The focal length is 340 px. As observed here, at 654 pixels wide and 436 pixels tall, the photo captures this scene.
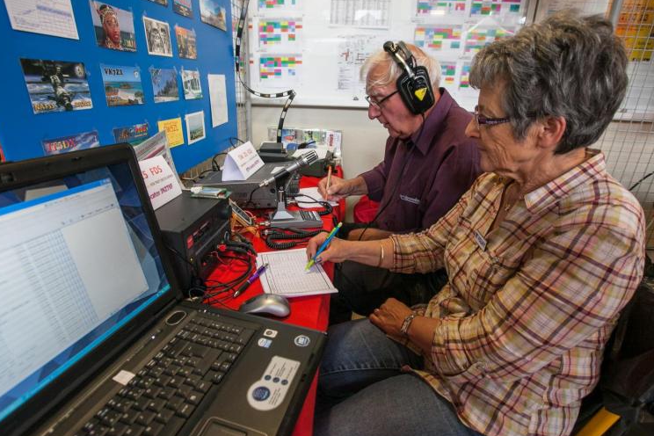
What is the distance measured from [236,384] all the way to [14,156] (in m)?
0.63

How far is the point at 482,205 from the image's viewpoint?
0.89m

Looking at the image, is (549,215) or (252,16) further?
(252,16)

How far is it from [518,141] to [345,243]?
0.51 meters

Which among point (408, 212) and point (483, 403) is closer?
point (483, 403)

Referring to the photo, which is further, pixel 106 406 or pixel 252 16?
pixel 252 16

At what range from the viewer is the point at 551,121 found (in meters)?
0.64

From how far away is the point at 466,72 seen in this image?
6.82 ft

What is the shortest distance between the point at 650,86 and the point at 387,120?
5.48 feet

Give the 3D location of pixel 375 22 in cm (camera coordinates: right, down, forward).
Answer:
(29, -117, 200)

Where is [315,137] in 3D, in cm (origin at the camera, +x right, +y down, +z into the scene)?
(-8, -53, 220)

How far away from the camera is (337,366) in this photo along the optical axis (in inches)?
37.3

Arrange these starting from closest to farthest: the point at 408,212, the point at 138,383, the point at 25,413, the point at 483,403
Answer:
the point at 25,413 → the point at 138,383 → the point at 483,403 → the point at 408,212

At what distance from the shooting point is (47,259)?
0.41 m

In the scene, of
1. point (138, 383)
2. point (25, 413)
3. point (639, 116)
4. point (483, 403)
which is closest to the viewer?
point (25, 413)

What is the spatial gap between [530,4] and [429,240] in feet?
5.67

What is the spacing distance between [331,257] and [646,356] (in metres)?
0.66

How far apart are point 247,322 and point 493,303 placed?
487 millimetres

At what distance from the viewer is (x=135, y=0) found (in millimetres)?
941

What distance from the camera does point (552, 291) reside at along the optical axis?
0.60 m

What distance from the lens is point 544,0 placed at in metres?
1.88

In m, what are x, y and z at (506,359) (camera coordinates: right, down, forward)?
(0.34, 0.27, 0.65)

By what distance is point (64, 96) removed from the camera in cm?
75
